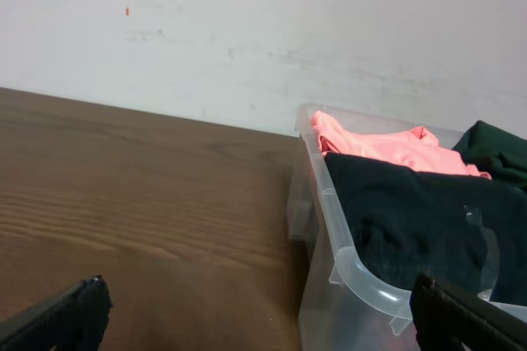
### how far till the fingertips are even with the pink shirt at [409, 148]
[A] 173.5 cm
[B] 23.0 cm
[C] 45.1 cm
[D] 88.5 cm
B

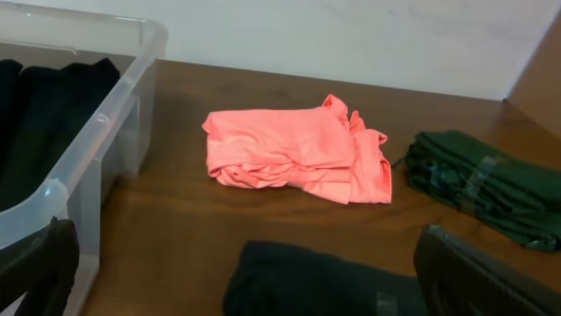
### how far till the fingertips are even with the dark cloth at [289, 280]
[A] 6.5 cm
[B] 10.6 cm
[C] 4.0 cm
B

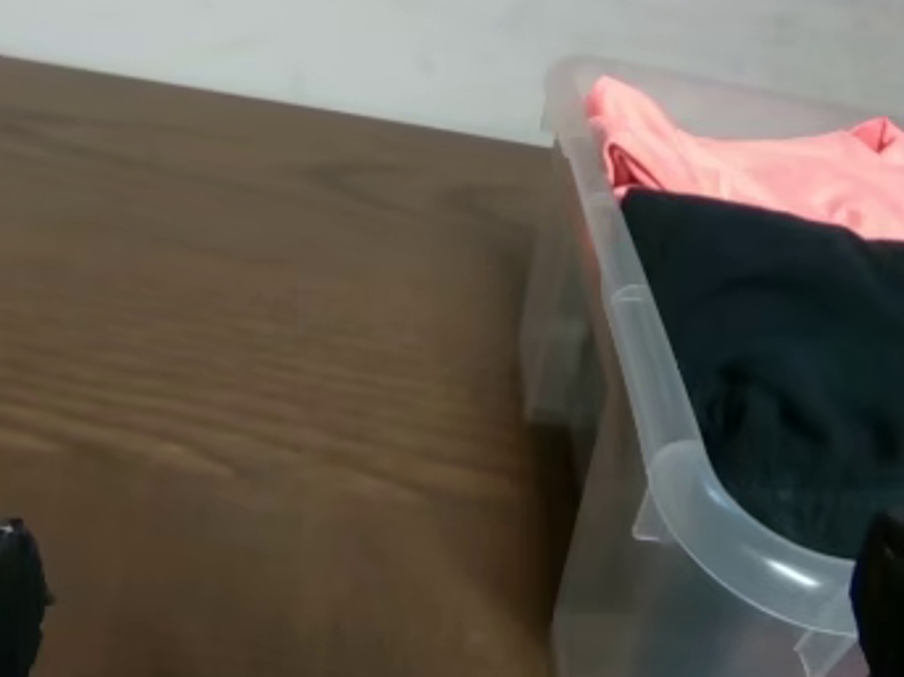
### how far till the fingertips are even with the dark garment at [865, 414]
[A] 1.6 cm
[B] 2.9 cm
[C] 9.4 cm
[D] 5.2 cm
C

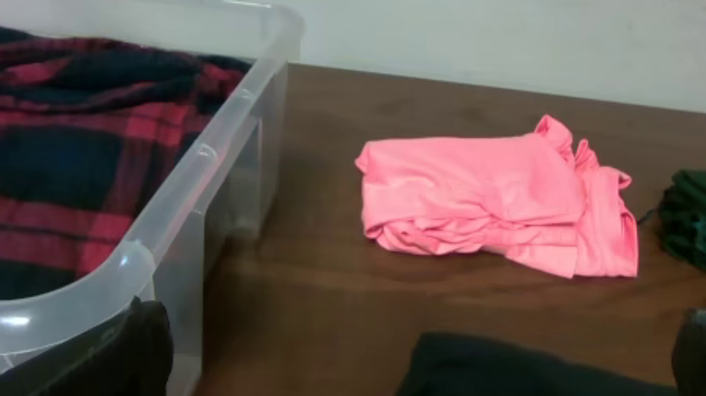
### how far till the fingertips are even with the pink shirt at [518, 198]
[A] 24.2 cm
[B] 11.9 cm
A

